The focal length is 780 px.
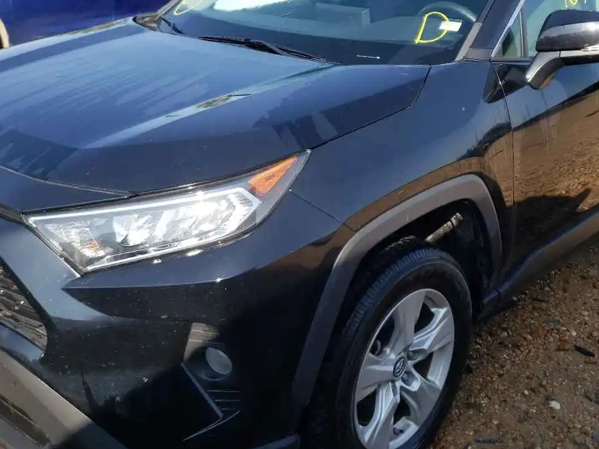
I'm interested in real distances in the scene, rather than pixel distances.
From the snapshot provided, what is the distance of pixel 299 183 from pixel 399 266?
1.60 ft

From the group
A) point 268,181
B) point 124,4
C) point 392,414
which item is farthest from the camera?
point 124,4

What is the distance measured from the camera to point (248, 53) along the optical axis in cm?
281

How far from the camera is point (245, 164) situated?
6.67 ft

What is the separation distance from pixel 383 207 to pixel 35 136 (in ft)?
3.29

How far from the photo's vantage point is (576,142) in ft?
10.1

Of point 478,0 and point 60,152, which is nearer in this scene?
point 60,152

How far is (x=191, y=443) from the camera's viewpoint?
6.73 ft

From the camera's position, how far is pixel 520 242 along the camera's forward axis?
2987mm

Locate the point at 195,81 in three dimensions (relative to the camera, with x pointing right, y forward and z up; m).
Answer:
(-0.34, 2.52, 0.46)

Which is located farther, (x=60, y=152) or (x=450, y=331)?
(x=450, y=331)

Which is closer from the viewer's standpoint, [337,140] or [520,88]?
[337,140]

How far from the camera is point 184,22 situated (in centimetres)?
332

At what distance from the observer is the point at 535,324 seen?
3.69 metres

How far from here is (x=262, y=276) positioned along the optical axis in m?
1.98

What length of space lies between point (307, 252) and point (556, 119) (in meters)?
1.36

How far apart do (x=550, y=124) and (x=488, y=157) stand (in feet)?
1.41

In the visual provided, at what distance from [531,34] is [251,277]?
5.27 feet

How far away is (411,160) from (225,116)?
1.89ft

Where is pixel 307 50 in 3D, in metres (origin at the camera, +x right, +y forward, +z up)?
(0.03, 2.82, 0.64)

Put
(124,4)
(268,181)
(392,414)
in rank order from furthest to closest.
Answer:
(124,4)
(392,414)
(268,181)

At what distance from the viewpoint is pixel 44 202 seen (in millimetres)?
1982

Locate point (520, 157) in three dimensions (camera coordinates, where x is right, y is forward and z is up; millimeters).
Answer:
(799, 2781, 241)
